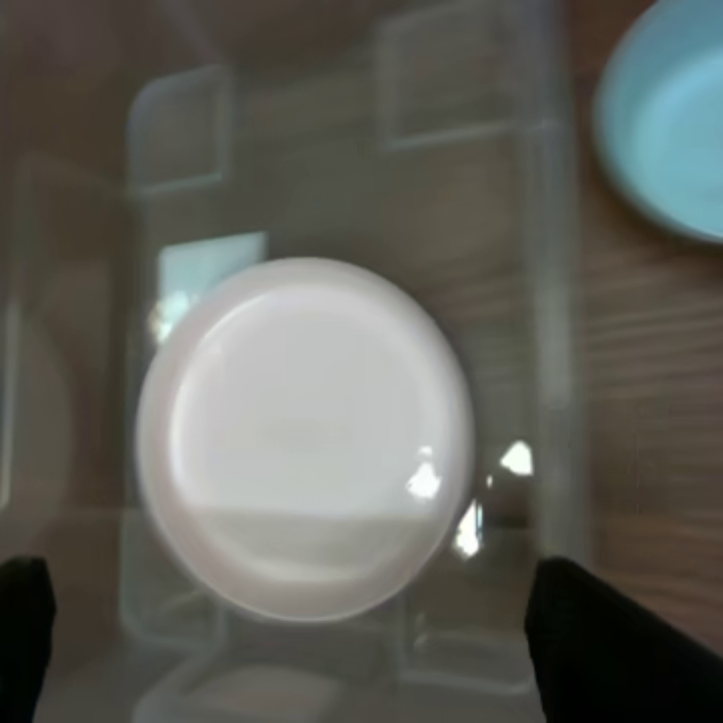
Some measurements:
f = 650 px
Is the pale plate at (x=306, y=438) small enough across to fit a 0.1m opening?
no
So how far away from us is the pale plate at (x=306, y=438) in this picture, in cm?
The camera is 34.8cm from the pale plate at (x=306, y=438).
